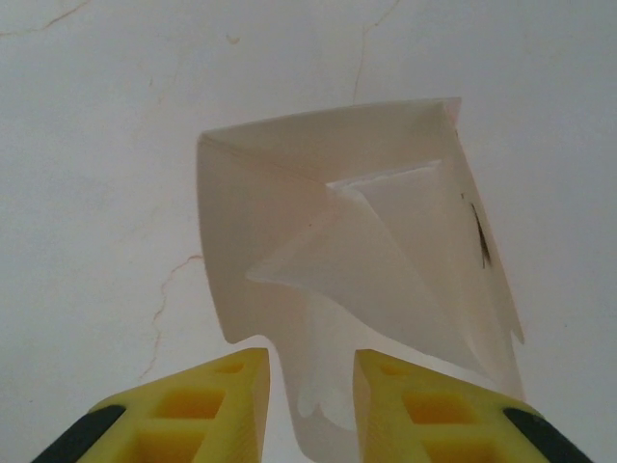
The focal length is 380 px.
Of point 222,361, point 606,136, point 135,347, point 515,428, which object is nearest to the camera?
point 515,428

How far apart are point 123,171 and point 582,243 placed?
0.815 ft

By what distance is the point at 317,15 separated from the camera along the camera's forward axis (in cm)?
20.3

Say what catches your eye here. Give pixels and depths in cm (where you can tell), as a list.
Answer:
- white coffee filter (333, 319): 20.0 cm
- white holder (261, 184)

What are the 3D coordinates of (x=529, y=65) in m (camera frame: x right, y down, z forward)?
(0.110, -0.082, 0.186)

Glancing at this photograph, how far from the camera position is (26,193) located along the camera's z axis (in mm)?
233

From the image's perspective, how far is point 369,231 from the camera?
0.199 m

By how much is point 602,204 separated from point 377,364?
0.167 metres

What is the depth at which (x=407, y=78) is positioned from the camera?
0.640 feet

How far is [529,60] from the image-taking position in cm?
18.6

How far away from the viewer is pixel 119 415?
0.200 feet

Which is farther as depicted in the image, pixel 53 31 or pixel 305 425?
pixel 53 31

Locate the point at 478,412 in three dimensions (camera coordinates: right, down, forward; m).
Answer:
(0.028, 0.030, 0.062)

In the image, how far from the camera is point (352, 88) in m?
0.200

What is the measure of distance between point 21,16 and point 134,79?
0.288ft

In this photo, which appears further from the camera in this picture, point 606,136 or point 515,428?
point 606,136

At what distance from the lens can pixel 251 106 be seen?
0.686 ft

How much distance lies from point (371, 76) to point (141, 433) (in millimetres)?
190
